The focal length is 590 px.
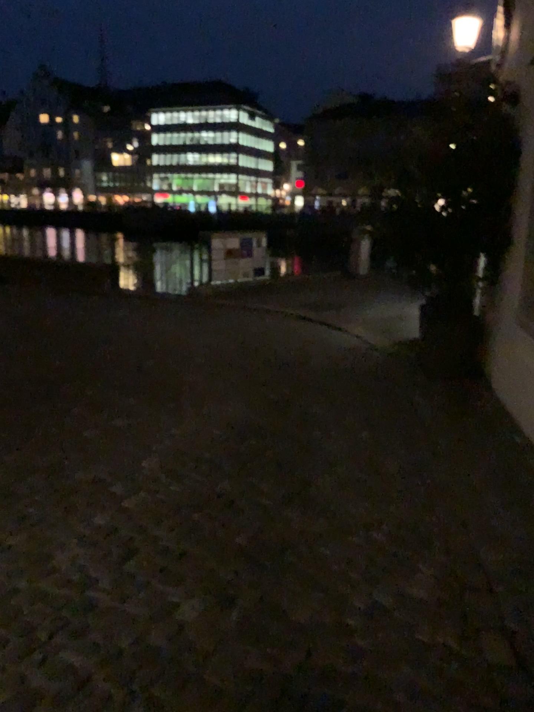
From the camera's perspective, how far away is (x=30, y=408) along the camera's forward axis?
406cm

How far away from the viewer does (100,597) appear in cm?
208

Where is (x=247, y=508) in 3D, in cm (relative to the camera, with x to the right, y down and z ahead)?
(-9, 75, 277)

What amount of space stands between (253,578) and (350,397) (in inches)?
96.2

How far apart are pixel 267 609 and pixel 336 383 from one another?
9.66 feet

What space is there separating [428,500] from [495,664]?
1093mm

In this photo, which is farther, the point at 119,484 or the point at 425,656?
the point at 119,484

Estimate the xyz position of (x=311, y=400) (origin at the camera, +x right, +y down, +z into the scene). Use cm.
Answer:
(34, 39, 442)

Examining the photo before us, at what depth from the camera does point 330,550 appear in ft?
7.99

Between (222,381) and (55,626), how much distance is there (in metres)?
3.01

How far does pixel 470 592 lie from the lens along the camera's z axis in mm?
2191

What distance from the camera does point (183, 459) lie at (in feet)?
10.9

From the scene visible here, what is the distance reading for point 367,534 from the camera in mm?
2576

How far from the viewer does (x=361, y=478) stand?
3145mm

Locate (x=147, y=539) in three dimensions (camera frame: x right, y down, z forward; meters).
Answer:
(-0.49, 0.79, 2.47)

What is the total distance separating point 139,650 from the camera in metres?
1.85

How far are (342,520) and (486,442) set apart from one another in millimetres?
1360

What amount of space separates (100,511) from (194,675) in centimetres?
110

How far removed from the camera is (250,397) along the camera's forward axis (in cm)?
444
